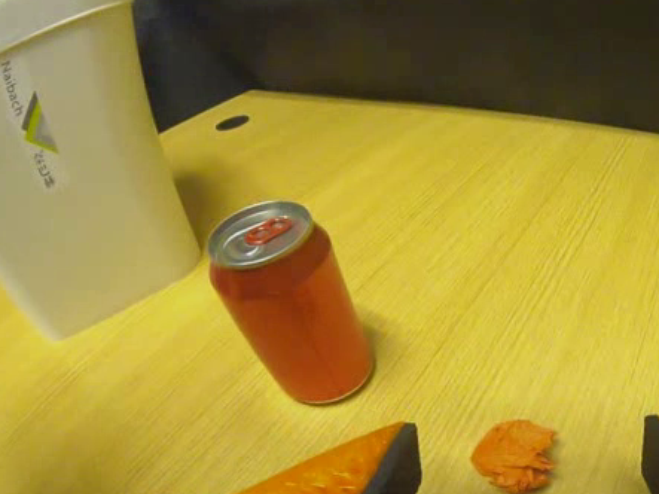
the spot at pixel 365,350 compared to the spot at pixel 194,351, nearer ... The spot at pixel 365,350.
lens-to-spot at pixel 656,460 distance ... 0.11 m.
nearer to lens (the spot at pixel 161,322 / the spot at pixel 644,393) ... The spot at pixel 644,393.
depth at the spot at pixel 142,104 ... 0.31 m.
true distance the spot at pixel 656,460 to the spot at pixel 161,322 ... 0.33 m.
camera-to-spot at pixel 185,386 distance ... 0.29 m.
